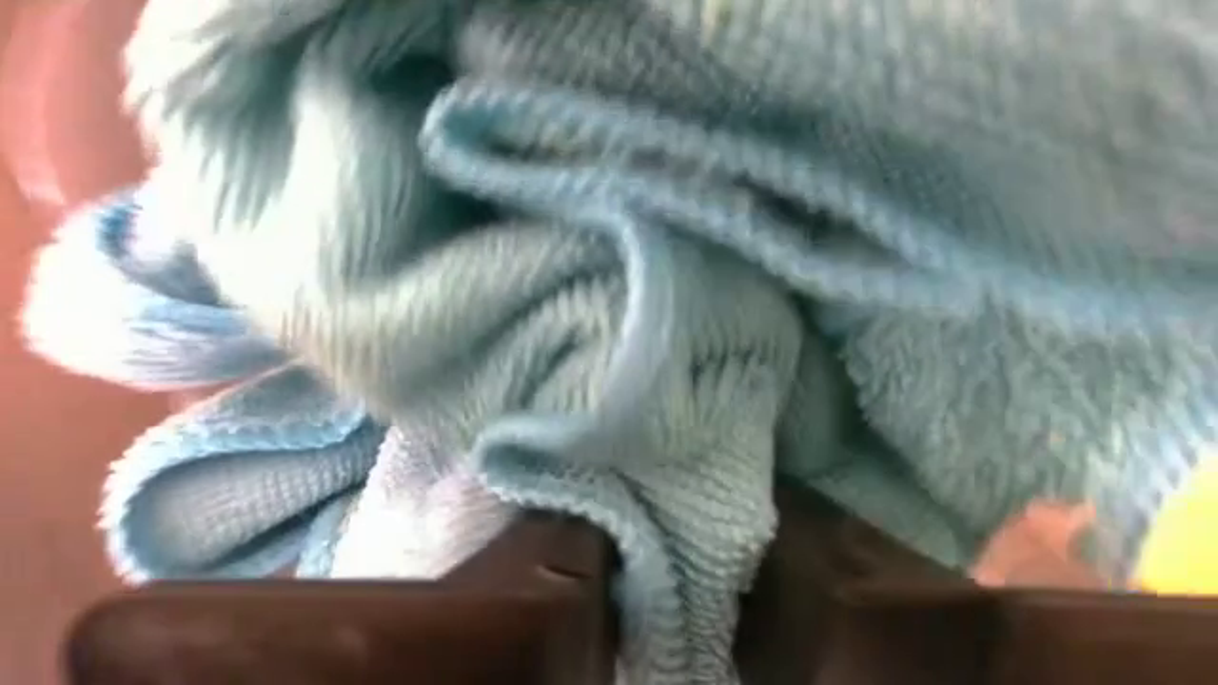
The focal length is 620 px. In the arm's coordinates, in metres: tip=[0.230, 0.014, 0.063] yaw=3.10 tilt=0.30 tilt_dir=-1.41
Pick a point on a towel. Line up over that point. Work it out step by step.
Towel: pixel (632, 234)
Where the gripper would land: (671, 450)
Error right in the picture ≈ -0.006 m
Error up in the picture ≈ 0.035 m
Picture right, in the arm's axes = (cos(yaw), sin(yaw)) = (cos(3.10), sin(3.10)) = (-0.999, 0.042)
Picture up, in the arm's axes = (-sin(yaw), cos(yaw)) = (-0.042, -0.999)
Move = error right × picture right + error up × picture up = -0.006 × (-0.999, 0.042) + 0.035 × (-0.042, -0.999) = (0.005, -0.035) m
New position = tip + move = (0.230, 0.014) + (0.005, -0.035) = (0.235, -0.021) m
Distance to move = √(0.005² + (-0.035)²) = 0.035 m
Lined up to begin with (within 0.02 m)? 0.035 ≥ 0.02, so no
